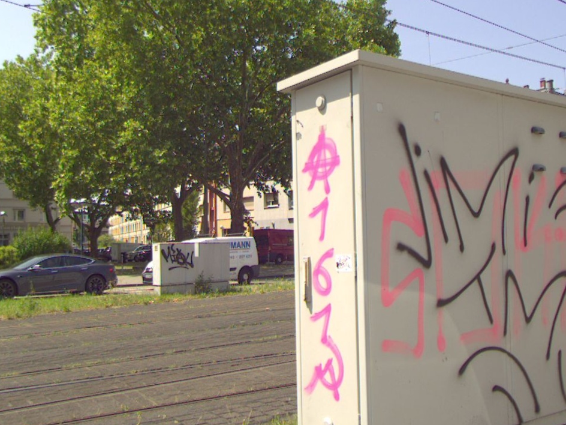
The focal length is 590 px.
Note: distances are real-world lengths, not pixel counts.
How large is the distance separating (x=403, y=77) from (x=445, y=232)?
28.8 inches

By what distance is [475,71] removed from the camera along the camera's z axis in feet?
9.74

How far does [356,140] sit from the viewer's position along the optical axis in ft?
8.34

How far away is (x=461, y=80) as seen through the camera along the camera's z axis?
297cm

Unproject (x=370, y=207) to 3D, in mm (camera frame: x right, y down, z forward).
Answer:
(382, -21, 2581)

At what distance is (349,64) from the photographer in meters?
2.56

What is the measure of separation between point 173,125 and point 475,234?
3217cm

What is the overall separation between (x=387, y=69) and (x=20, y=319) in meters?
9.67

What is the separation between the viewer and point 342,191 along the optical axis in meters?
2.56

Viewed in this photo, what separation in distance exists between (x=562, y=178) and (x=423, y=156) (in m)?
1.22

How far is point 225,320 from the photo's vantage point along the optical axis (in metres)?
10.1

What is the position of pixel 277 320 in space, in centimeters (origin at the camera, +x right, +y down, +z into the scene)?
(-10, 175, 999)

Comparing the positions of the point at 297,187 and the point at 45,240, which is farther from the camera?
the point at 45,240

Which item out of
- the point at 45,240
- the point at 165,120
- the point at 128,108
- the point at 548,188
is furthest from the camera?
the point at 165,120

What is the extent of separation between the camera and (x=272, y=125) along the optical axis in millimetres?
33717

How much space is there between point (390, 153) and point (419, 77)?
43cm

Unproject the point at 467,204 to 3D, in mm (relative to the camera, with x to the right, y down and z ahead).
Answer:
(892, -35, 2888)

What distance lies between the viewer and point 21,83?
171ft

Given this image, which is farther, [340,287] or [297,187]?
[297,187]

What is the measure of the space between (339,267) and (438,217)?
588mm

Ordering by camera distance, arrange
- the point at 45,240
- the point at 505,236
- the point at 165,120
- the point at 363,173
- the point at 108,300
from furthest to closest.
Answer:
the point at 165,120 → the point at 45,240 → the point at 108,300 → the point at 505,236 → the point at 363,173

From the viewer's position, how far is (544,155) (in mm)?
3369

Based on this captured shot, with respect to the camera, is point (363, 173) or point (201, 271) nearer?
point (363, 173)
